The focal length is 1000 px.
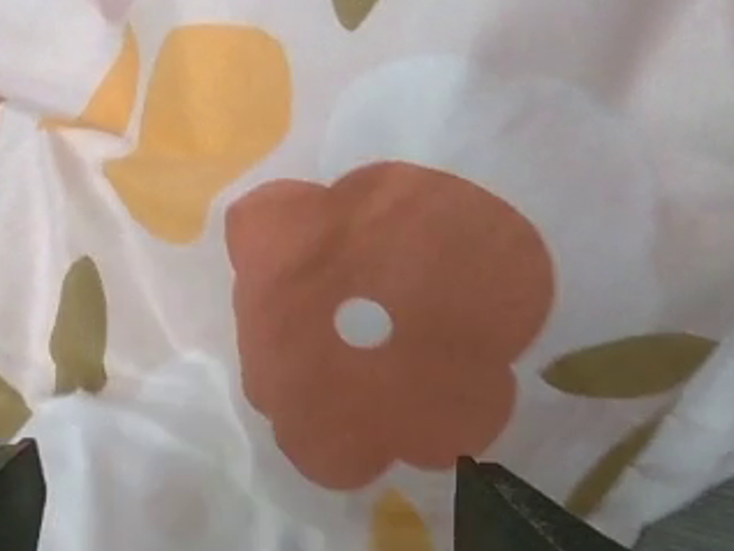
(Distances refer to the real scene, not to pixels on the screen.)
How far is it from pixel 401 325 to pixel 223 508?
0.141 feet

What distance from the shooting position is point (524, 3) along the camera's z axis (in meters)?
0.148

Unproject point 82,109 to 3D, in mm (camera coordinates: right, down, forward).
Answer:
(-57, -33, 197)

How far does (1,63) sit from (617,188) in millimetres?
132

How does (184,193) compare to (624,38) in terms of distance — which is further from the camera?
(184,193)

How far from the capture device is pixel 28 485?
0.141 m

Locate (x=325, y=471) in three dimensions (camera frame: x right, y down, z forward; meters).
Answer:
(-0.007, 0.033, 0.164)

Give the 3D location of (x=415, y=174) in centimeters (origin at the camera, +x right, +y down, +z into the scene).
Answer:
(0.7, -1.5, 15.5)

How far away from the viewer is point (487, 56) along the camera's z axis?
150mm

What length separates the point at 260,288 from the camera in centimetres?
16.2

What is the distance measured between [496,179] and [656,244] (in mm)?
26

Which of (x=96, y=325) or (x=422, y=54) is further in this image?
(x=96, y=325)

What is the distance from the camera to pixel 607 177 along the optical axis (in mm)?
152

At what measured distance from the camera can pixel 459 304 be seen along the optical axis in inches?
6.23

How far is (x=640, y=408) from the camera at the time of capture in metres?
0.166

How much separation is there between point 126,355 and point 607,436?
8.3cm

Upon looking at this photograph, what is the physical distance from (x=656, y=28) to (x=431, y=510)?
0.081m

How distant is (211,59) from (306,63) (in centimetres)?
1.8

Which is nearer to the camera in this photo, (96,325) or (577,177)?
(577,177)

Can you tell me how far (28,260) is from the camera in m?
0.192

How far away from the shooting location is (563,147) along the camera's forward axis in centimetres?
15.1
